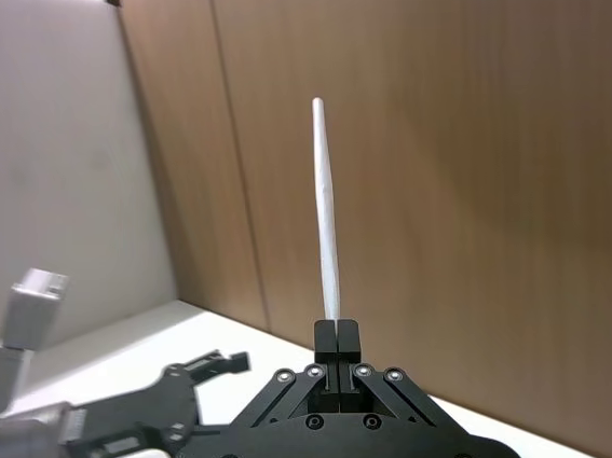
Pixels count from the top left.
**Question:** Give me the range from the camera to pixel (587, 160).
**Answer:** 0.310 meters

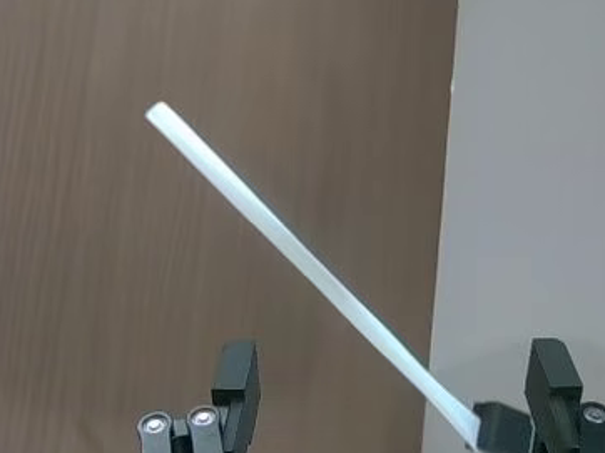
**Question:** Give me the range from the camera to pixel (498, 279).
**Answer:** 0.788 meters

